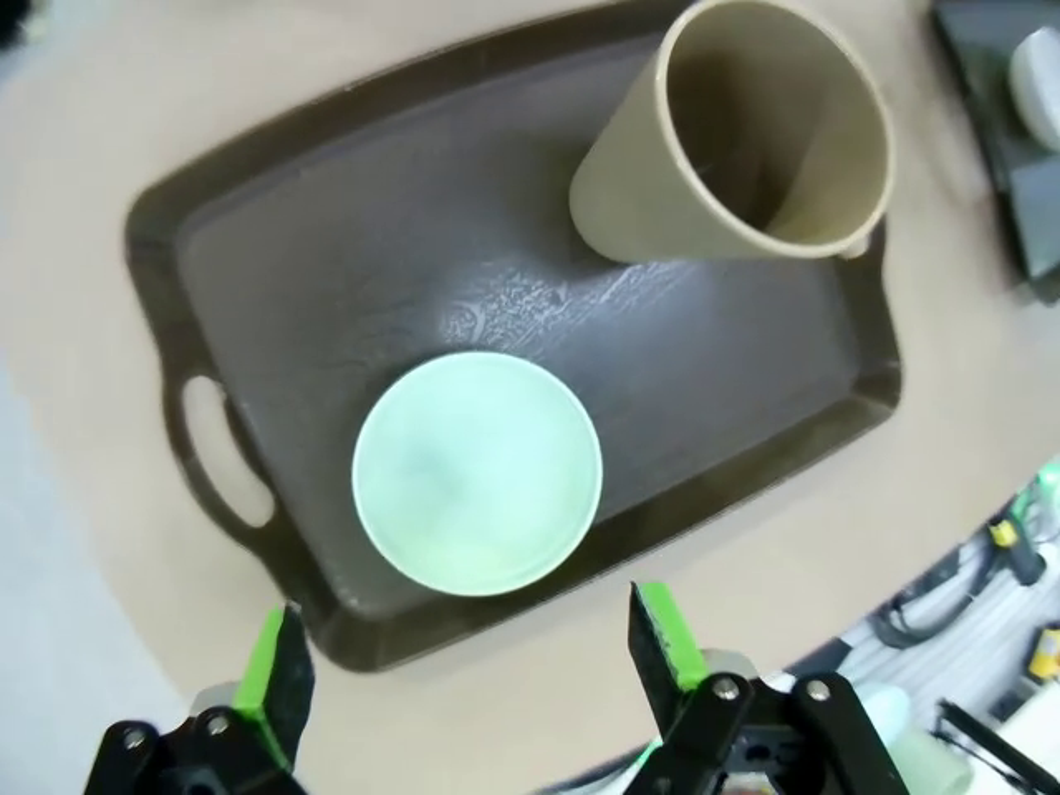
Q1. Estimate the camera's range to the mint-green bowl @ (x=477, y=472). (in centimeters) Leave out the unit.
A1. 31.5

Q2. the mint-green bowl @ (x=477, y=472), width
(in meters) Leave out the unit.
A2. 0.115

